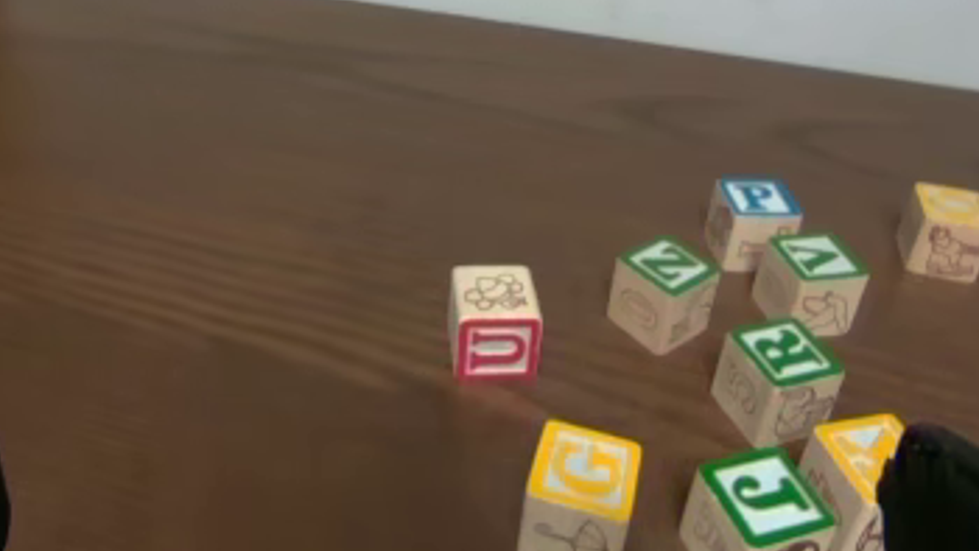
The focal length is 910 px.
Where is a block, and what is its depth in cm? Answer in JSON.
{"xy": [588, 462], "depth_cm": 26.8}
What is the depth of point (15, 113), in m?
0.49
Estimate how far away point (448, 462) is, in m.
0.30
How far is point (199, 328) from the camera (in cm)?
35.5
